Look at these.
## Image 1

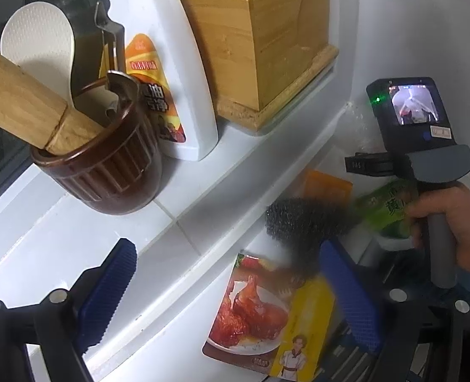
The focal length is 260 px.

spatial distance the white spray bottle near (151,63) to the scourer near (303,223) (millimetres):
229
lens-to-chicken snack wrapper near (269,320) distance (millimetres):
256
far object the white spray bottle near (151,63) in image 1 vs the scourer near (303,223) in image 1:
scourer
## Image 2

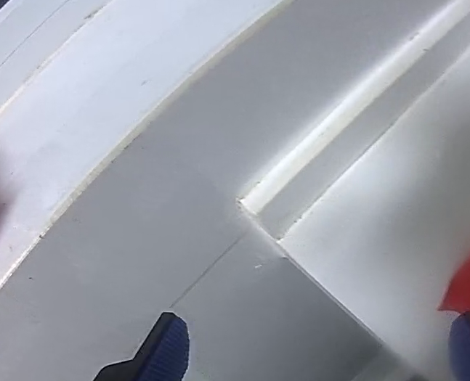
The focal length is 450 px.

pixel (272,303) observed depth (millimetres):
353
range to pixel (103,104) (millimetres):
213
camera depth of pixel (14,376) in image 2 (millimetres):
218
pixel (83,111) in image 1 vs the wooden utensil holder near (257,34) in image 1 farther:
pixel (83,111) in image 1
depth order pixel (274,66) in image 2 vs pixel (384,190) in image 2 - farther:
pixel (384,190) in image 2
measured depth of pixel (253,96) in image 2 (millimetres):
220
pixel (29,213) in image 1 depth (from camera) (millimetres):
218
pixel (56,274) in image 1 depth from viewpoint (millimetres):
191
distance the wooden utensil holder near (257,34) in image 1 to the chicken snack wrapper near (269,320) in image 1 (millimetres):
270
